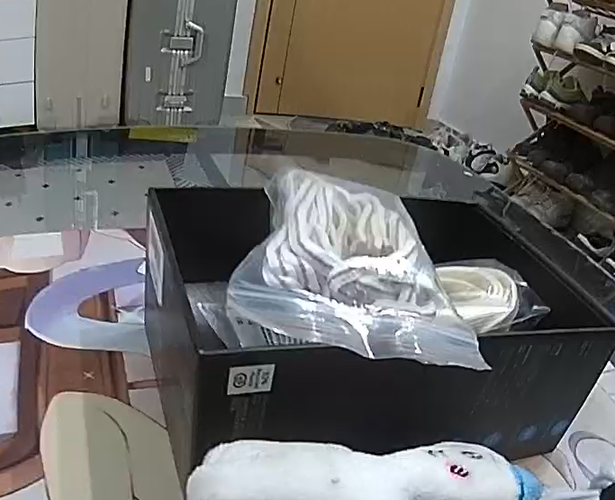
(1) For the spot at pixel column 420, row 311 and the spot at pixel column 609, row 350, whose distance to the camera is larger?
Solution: the spot at pixel column 609, row 350
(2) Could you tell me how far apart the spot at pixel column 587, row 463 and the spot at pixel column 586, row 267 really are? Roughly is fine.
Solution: ~304 millimeters
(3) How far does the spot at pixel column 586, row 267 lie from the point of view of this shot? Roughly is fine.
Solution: ~492 millimeters
